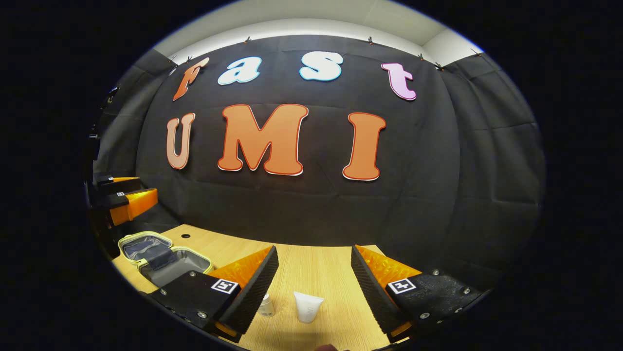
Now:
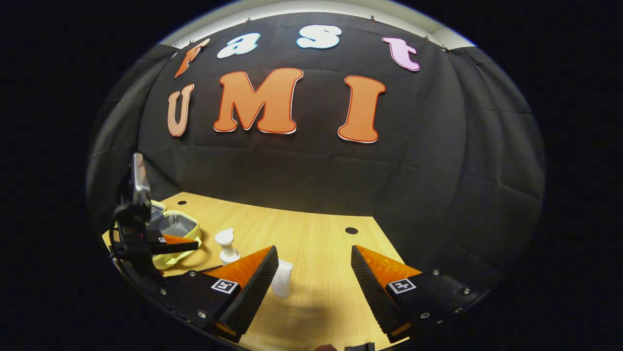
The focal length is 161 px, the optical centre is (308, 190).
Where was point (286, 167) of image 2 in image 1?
[294, 206]
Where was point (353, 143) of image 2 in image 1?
[357, 181]
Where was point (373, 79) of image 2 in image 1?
[374, 114]
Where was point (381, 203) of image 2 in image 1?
[383, 232]
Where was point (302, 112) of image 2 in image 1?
[307, 152]
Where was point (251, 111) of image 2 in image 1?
[257, 150]
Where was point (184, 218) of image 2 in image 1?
[193, 254]
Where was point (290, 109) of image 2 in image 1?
[297, 150]
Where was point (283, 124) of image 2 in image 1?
[289, 166]
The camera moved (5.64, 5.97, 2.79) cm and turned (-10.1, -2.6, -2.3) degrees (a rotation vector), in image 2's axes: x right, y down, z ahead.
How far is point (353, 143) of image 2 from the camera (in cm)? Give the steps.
In image 1: (357, 181)
Lens distortion: too large to triangulate
Depth: about 57.4 cm
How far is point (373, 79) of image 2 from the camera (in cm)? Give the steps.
In image 1: (374, 114)
Lens distortion: too large to triangulate
Depth: about 44.6 cm
